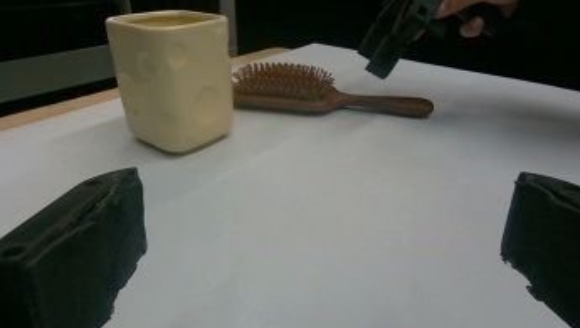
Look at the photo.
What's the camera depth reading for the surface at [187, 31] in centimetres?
28.3 cm from the camera.

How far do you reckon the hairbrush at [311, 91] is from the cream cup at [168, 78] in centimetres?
About 17.1 cm apart.

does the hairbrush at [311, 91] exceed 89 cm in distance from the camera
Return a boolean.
false

